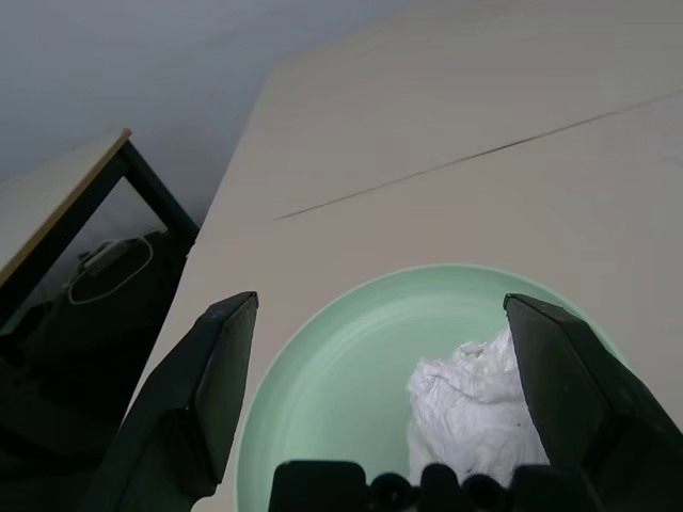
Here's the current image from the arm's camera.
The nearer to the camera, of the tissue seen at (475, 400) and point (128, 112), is the tissue seen at (475, 400).
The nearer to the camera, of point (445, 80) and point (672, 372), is point (672, 372).
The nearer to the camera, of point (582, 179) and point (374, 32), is point (582, 179).
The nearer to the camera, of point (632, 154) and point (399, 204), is point (632, 154).
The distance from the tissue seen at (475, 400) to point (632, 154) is 0.251 m.
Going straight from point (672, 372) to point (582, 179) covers 0.161 m.
